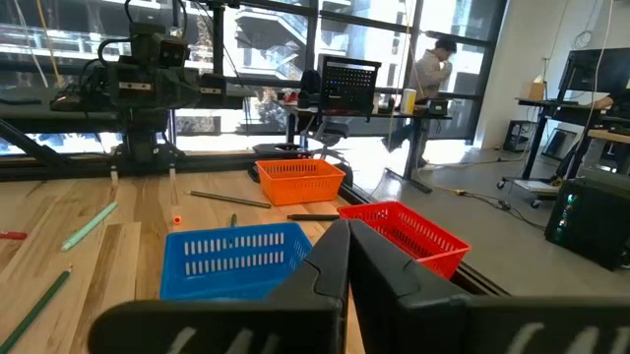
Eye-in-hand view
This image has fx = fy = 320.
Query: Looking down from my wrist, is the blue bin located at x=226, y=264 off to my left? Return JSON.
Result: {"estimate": true}
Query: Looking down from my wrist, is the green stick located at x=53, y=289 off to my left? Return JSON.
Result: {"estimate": true}
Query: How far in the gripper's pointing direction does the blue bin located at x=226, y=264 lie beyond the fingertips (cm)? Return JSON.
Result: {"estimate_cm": 21.8}
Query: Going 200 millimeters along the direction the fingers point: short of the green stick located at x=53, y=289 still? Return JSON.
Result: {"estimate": false}
